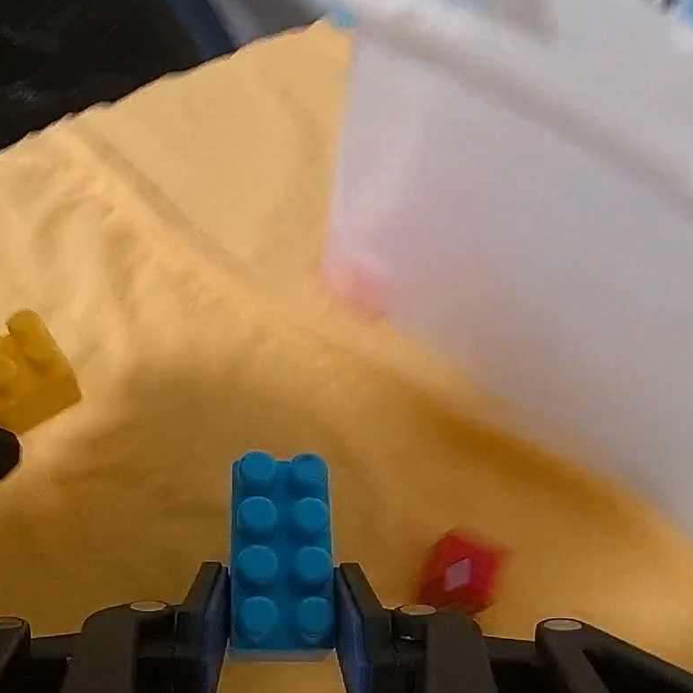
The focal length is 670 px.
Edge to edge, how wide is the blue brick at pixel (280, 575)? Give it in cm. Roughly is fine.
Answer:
2 cm.
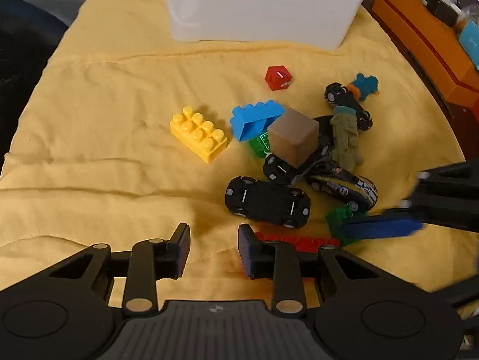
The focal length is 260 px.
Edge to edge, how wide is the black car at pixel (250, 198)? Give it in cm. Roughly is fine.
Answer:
3 cm.
